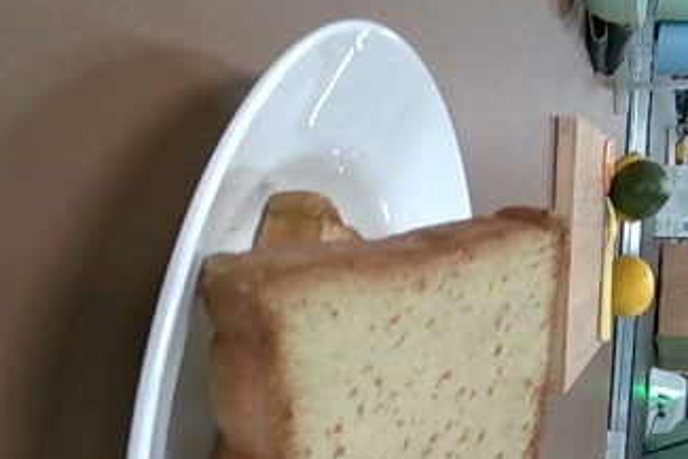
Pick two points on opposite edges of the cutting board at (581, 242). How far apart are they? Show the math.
Actual span ≈ 23.7 cm
Endpoints: (577, 378), (585, 122)
Span in the image = sqrt((585 - 577)^2 + (378 - 122)^2) = 256 px
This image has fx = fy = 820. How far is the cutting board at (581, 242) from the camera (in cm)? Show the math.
Depth = focal length * actual span / span in the image = 820 * 23.7 / 256 = 75.9 cm
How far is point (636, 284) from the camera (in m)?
0.988
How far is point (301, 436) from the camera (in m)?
0.164
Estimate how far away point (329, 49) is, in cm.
18.7
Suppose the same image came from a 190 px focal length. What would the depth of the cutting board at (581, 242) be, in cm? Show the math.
Depth = focal length * actual span / span in the image = 190 * 23.7 / 256 = 17.6 cm
